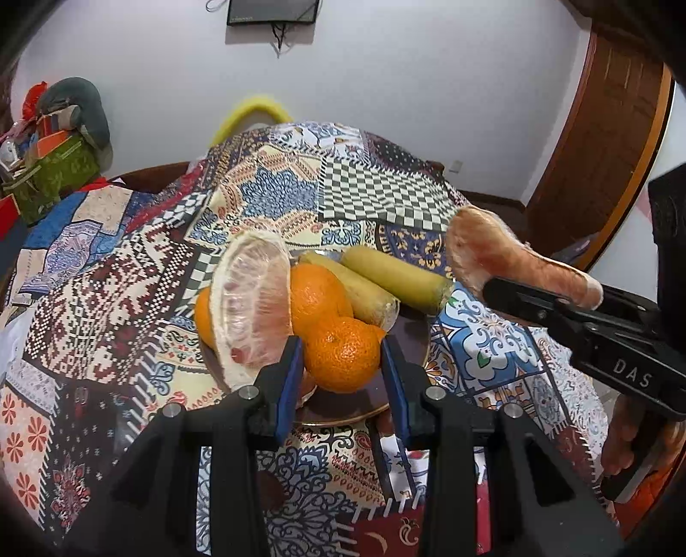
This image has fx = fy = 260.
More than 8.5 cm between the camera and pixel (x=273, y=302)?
Yes.
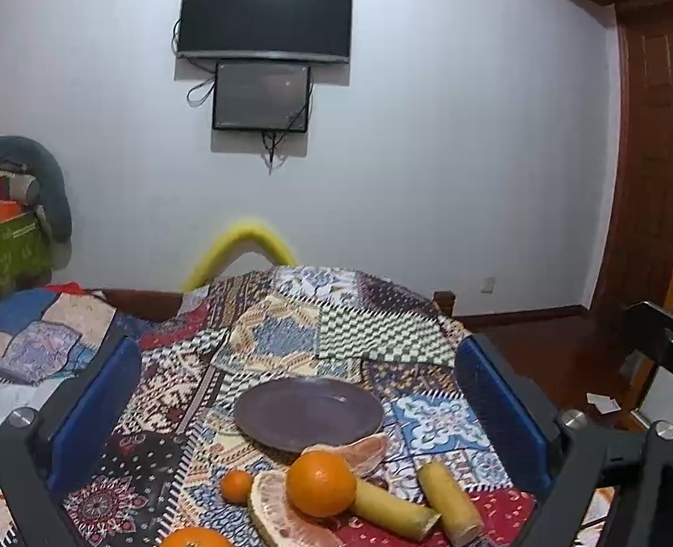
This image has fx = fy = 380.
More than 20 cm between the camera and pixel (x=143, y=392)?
Yes.
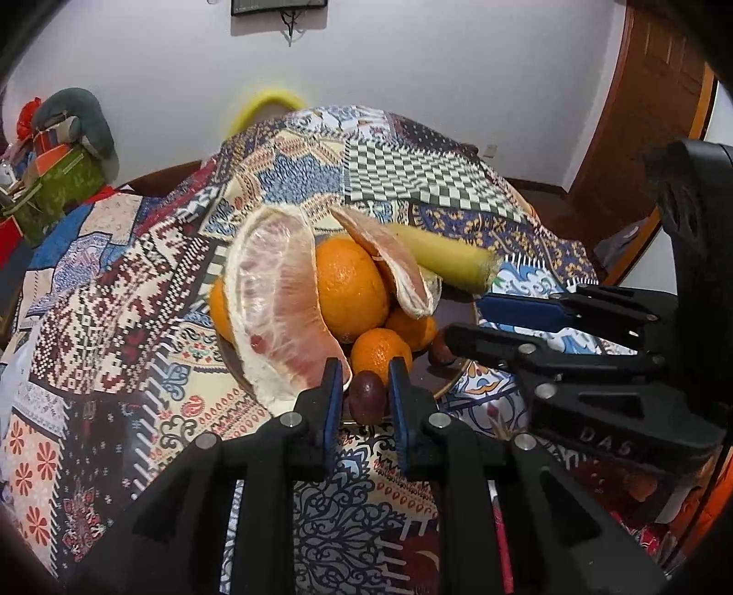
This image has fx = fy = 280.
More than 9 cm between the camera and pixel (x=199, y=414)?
Yes.
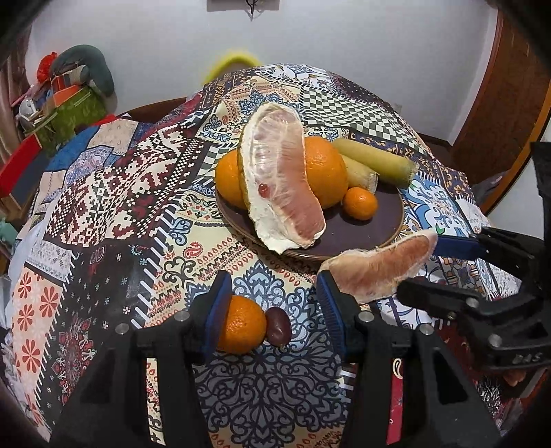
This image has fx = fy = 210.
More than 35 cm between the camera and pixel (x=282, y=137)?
No.
